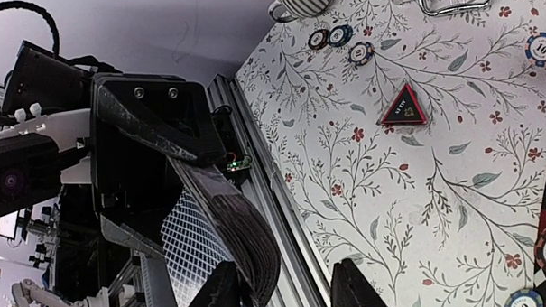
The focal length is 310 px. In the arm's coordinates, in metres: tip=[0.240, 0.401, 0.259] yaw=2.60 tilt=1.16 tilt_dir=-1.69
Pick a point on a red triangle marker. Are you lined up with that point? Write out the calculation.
Red triangle marker: at (404, 112)
Where the gripper would land if lowered vertically: (285, 273)
Error right in the picture ≈ -0.026 m (measured parallel to the ground, though from here the point appears right of the landing spot)
Error up in the picture ≈ 0.181 m
Picture right, in the arm's axes = (cos(yaw), sin(yaw)) = (cos(2.60), sin(2.60)) = (-0.857, 0.516)
Picture up, in the arm's axes = (-sin(yaw), cos(yaw)) = (-0.516, -0.857)
Move = error right × picture right + error up × picture up = -0.026 × (-0.857, 0.516) + 0.181 × (-0.516, -0.857) = (-0.071, -0.169) m
Target = tip + move = (0.240, 0.401) + (-0.071, -0.169) = (0.169, 0.232) m
Distance to move = √((-0.071)² + (-0.169)²) = 0.183 m
Lined up (within 0.02 m)? 0.183 ≥ 0.02, so no
